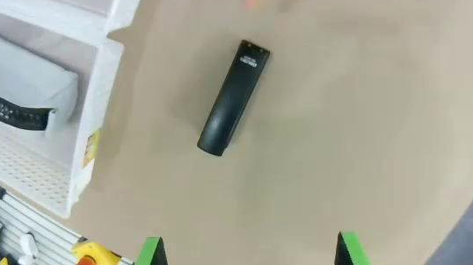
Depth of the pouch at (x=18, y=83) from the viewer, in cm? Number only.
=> 31.2
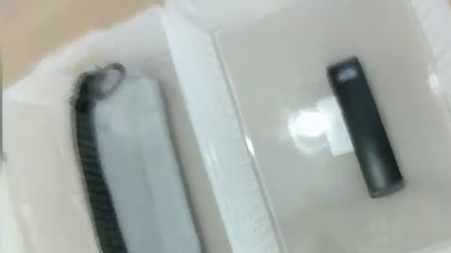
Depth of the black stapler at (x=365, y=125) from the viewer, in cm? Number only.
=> 33.9
